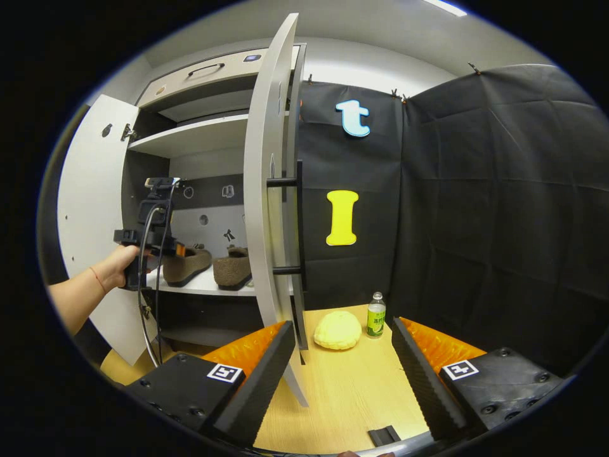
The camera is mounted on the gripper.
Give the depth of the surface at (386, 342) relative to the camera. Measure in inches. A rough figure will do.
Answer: 24 in.
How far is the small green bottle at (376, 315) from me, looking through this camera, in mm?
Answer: 630 mm.
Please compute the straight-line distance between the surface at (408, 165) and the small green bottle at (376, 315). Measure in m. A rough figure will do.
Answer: 0.95 m.
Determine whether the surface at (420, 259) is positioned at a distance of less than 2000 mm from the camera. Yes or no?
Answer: Yes.
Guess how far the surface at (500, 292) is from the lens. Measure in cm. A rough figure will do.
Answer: 47 cm.
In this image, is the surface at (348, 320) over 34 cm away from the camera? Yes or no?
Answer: Yes.
